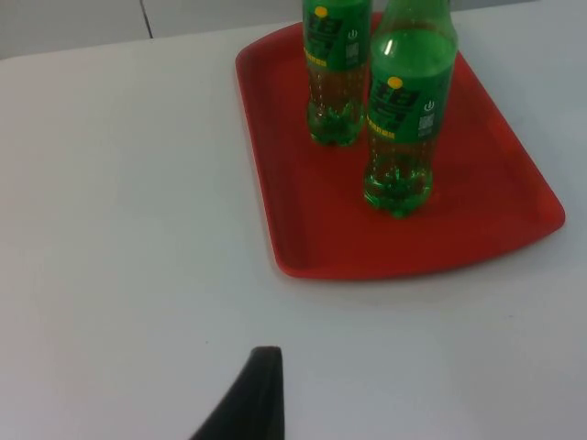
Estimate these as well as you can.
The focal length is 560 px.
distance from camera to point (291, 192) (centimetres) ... 53.7
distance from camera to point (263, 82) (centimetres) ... 64.9
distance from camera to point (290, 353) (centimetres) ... 43.3
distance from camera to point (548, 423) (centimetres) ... 39.1
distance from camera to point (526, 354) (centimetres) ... 42.4
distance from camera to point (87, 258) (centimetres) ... 50.0
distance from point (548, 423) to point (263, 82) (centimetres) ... 45.1
